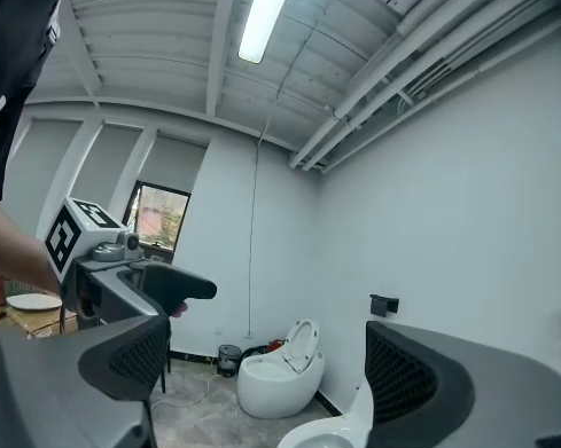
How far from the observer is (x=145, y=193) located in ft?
6.076

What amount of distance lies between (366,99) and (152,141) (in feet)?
8.023

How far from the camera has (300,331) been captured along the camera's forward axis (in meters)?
1.322

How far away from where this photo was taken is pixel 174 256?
151.7 centimetres

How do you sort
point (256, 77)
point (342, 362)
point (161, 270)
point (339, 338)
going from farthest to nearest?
point (256, 77) > point (339, 338) > point (342, 362) > point (161, 270)

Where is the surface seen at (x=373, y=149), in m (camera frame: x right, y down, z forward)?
(0.939, -0.752, 1.616)

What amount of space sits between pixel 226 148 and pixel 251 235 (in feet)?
3.667

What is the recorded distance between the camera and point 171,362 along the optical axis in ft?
3.881

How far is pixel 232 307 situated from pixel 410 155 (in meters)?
2.133

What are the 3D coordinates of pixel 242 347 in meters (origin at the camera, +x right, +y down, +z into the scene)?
(-0.382, 1.340, 1.574)

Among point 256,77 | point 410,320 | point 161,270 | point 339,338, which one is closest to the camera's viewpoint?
point 161,270

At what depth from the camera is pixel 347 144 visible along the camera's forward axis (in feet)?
6.641

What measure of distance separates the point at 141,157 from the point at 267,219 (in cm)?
174.0

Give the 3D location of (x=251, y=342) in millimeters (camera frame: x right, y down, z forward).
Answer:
(-287, 1288, 1625)

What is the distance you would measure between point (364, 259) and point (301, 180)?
1.325 meters

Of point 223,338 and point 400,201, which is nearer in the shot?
point 400,201

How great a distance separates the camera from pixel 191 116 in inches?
69.57

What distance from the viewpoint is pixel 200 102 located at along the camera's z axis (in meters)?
1.735

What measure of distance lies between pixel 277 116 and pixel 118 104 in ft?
7.152

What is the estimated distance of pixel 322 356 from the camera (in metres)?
1.113

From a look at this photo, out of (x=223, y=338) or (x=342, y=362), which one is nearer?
(x=342, y=362)

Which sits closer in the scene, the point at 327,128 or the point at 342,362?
the point at 342,362

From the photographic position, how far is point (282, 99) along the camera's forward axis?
5.525 feet
